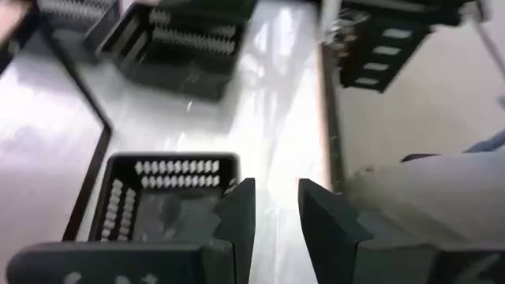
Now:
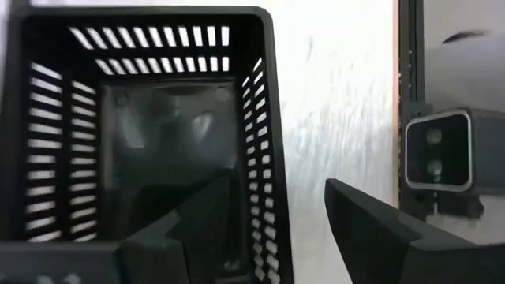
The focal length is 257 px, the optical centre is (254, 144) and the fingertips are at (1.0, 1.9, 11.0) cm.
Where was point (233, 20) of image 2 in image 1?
[220, 158]
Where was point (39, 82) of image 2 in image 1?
[114, 189]
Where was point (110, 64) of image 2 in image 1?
[149, 180]
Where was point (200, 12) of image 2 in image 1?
[203, 154]
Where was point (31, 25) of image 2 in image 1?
[118, 160]
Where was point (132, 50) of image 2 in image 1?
[163, 173]
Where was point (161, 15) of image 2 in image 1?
[184, 155]
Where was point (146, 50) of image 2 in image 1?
[171, 173]
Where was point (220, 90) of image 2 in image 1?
[212, 197]
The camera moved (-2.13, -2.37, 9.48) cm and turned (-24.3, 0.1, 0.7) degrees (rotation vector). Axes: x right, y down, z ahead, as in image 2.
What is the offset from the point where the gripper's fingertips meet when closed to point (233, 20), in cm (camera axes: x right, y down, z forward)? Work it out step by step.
Same point in image 1: (220, 158)
Lens distortion: small, but the point shifts too little to triangulate reliably
Depth ≈ 11.9 cm
Right of the camera = (x - centre x) * depth / focal length = (233 - 254) * 11.9 / 257 = -1.0 cm
Down from the camera = (y - centre y) * depth / focal length = (20 - 144) * 11.9 / 257 = -5.7 cm
From the fingertips = (right, down, depth) - fingertips = (-1.0, -5.7, 11.9) - (1.0, 1.9, 11.0) = (-2.0, -7.6, 0.9) cm
Is that point where the fingertips would close? no
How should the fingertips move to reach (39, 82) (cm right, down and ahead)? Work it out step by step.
Same point in image 1: (114, 189)
Lens distortion: small
With the camera's turn undone = (114, 189) rotated by (24.3, -0.1, -0.7) degrees = (111, 80)
Shift in x = 111 - 39 = 72 px
Pixels from centre = 111 - 254 = -143 px
Depth = (focal length * move right - pixels from centre * move ahead) / shift = (257 * (-2.13) - (-143) * 9.48) / 72 = (-547.41 - (-1355.64)) / 72 = 808.23 / 72 = 11.2 cm
Right of the camera ≈ -9.5 cm
Down from the camera ≈ -2.8 cm
From the fingertips = (right, down, depth) - fingertips = (-9.5, -2.8, 11.2) - (1.0, 1.9, 11.0) = (-10.5, -4.7, 0.2) cm
Is that point where the fingertips would close? no
